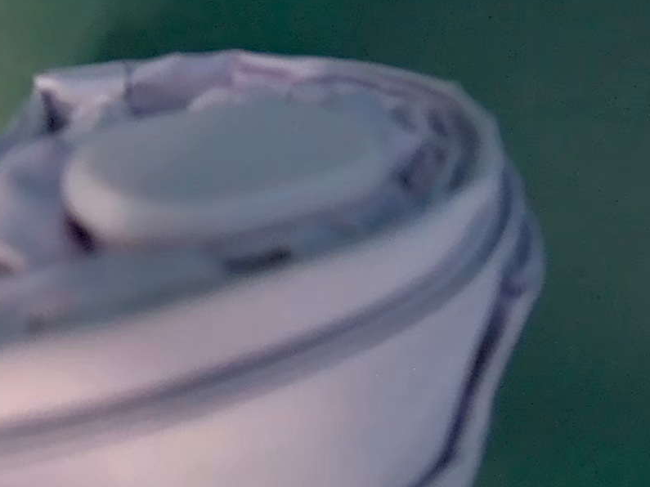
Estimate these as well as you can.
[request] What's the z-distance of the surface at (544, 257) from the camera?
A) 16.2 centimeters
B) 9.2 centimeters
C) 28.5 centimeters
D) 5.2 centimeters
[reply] B) 9.2 centimeters
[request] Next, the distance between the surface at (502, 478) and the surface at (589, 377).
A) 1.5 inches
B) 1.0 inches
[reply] B) 1.0 inches
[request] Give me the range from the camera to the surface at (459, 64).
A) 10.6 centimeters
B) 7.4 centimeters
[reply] B) 7.4 centimeters
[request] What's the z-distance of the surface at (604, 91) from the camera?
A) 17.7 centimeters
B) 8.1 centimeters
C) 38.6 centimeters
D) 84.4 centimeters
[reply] B) 8.1 centimeters
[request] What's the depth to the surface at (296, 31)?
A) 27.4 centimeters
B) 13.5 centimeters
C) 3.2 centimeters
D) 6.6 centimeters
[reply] D) 6.6 centimeters
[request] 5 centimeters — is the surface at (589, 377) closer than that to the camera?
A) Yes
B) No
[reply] B) No
